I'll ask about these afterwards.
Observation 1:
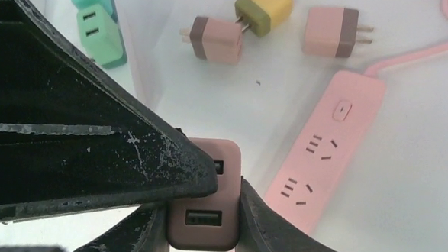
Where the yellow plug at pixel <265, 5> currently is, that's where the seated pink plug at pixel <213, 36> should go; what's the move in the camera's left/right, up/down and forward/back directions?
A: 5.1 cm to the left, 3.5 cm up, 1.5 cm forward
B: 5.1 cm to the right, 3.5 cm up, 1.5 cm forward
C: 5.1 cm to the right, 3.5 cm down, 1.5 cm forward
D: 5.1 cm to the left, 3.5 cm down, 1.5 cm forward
B
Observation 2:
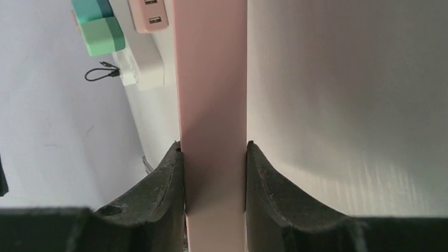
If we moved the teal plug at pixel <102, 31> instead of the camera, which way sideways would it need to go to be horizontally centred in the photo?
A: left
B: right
B
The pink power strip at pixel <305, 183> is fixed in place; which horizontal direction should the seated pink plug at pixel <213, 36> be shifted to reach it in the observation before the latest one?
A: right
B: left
A
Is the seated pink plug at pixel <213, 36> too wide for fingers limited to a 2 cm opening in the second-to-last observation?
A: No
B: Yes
B
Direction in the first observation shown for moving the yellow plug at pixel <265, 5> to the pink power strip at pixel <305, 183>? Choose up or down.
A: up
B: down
B
